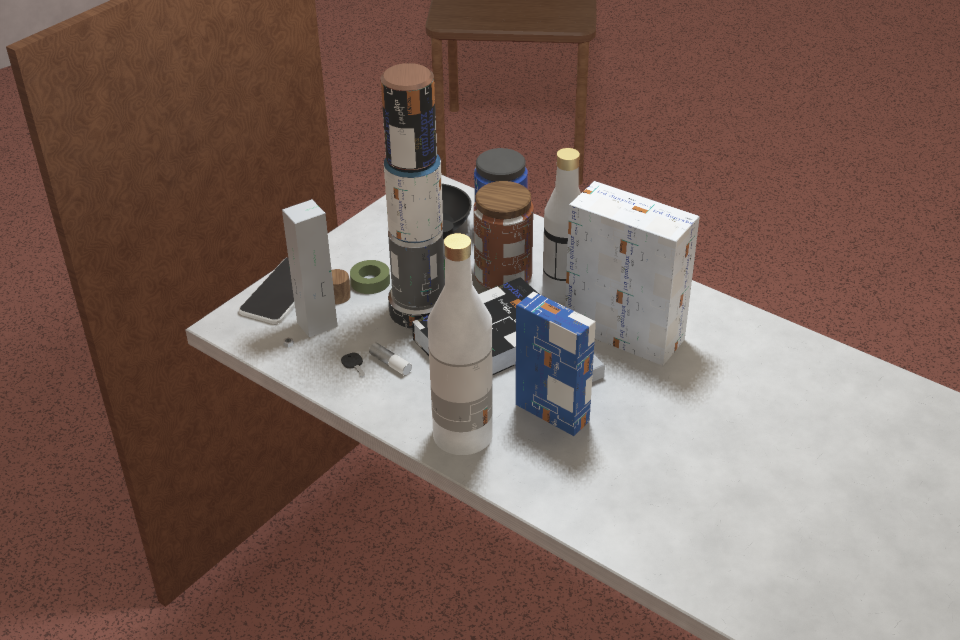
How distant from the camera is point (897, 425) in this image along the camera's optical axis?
1.598m

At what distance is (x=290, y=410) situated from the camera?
2.450 meters

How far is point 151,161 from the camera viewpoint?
1907mm

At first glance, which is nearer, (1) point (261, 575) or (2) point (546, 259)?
(2) point (546, 259)

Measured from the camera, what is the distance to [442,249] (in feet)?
5.600

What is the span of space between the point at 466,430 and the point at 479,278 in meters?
0.344

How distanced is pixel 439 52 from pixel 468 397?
1.920m

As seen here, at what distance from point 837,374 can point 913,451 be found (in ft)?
0.517

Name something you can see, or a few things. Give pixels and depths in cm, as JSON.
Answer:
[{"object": "can", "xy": [417, 271], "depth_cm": 169.4}, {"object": "phone", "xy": [271, 297], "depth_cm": 180.4}]

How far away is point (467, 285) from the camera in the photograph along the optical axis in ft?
4.691

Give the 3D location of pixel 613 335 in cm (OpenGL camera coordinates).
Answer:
(18.2, -2.1, -171.2)

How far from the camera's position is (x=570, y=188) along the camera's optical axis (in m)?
1.693

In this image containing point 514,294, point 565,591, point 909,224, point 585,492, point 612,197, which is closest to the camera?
point 585,492

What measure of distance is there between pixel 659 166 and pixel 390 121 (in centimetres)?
208.6

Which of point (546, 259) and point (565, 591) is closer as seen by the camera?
point (546, 259)

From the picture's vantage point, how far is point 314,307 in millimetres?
1720

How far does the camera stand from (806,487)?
4.977 ft

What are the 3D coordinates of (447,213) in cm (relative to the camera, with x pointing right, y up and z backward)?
(-5.1, 16.7, -197.0)
